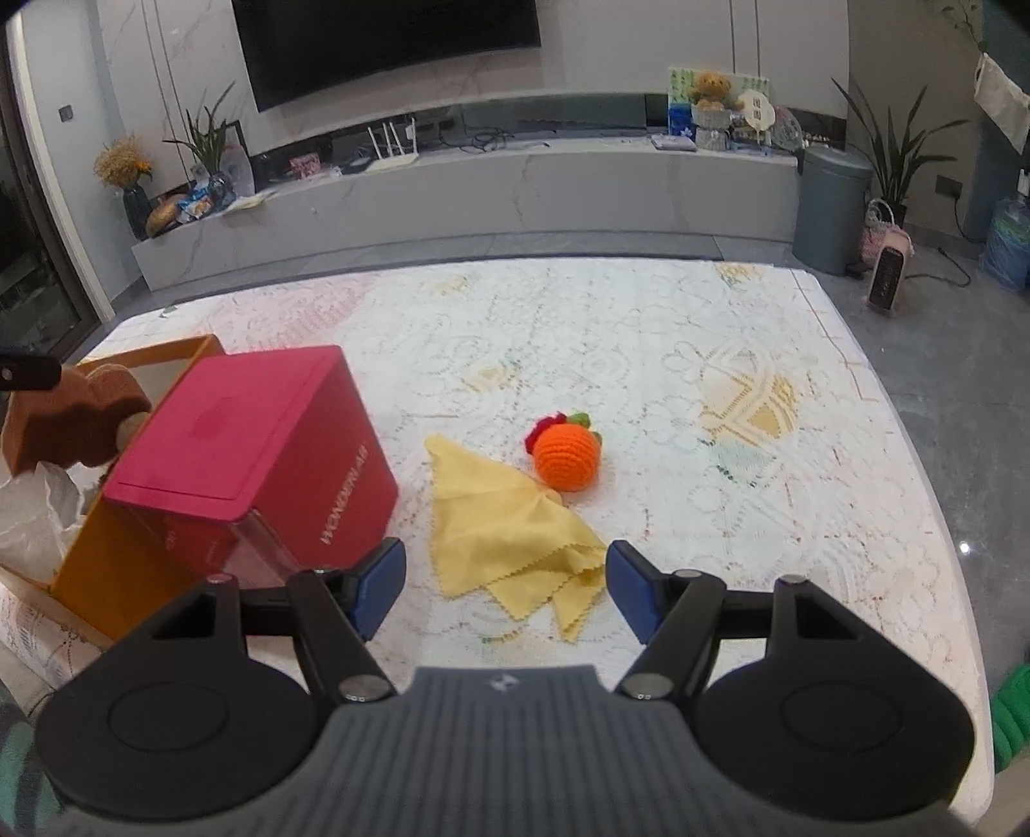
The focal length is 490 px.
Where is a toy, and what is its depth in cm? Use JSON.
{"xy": [563, 449], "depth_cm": 27.8}
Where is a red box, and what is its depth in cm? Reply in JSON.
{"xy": [259, 475], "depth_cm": 17.7}
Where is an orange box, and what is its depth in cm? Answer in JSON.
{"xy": [116, 577], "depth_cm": 18.8}
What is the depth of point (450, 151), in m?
1.553
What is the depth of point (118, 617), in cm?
18.5
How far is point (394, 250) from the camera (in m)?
1.674
